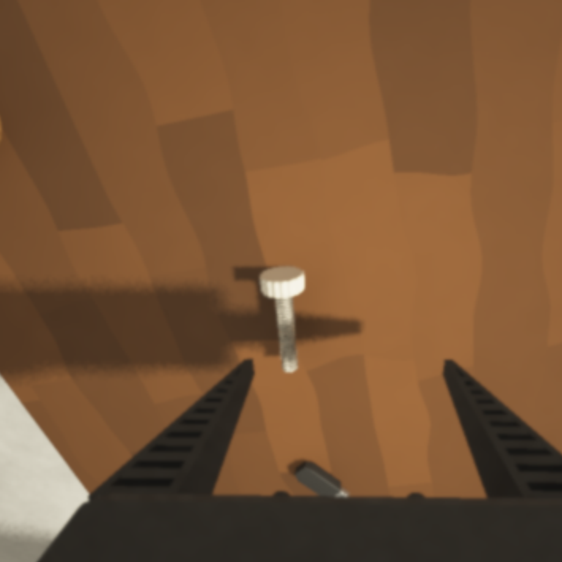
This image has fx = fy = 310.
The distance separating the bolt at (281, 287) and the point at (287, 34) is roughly 11.9 cm.
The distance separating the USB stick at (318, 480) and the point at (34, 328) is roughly 22.7 cm.
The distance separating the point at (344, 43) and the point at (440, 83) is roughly 4.9 cm.
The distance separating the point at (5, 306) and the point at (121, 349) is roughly 7.4 cm.
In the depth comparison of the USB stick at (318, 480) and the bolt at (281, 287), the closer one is the bolt.
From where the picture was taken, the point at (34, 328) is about 24.3 cm away.
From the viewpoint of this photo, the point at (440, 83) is 12.8 cm away.
